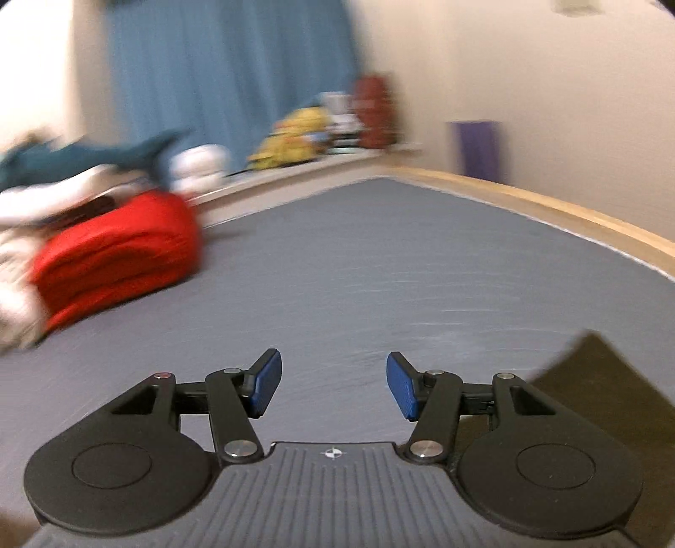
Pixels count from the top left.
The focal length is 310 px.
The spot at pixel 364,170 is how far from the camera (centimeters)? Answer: 141.3 cm
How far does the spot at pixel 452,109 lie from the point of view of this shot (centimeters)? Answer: 125.7 cm
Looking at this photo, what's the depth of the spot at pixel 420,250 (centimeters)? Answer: 62.9 cm
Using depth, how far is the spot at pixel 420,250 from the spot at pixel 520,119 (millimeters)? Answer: 839 mm
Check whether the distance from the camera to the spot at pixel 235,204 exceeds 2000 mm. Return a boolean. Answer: false
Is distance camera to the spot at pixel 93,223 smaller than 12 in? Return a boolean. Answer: false
